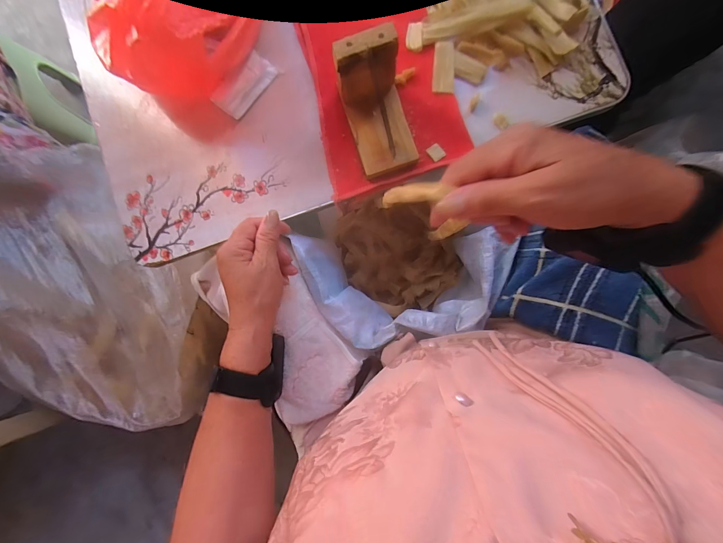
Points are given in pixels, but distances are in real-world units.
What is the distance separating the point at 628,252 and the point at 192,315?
56.6cm

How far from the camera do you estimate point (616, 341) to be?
1.198 feet

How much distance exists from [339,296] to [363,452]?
22.5 centimetres

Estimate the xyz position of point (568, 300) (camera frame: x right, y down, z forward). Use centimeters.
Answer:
(23.8, 3.3, 36.9)

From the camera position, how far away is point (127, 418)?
0.57 metres

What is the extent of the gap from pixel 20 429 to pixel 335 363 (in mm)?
597

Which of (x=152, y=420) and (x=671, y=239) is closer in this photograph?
(x=671, y=239)

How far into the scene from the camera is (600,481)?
15.5 cm

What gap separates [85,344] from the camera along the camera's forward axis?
51.7 centimetres

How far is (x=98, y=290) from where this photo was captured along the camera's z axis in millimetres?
556

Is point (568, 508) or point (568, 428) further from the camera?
point (568, 428)

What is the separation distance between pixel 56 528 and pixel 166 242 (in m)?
1.01

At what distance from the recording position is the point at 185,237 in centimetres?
37.6

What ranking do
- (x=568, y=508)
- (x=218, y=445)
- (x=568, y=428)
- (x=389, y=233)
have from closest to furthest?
(x=568, y=508), (x=568, y=428), (x=218, y=445), (x=389, y=233)

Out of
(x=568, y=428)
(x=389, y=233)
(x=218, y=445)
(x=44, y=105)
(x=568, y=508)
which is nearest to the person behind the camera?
(x=568, y=508)

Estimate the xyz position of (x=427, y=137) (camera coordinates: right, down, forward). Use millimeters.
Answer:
(74, -150, 361)

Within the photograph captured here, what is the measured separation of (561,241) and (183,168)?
405 millimetres

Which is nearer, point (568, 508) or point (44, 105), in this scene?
point (568, 508)

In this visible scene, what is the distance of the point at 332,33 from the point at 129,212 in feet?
1.05

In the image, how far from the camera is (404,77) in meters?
0.36

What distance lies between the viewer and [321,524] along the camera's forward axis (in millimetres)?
171

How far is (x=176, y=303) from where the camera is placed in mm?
523

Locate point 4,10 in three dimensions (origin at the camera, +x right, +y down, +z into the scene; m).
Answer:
(-1.108, -0.808, 0.994)
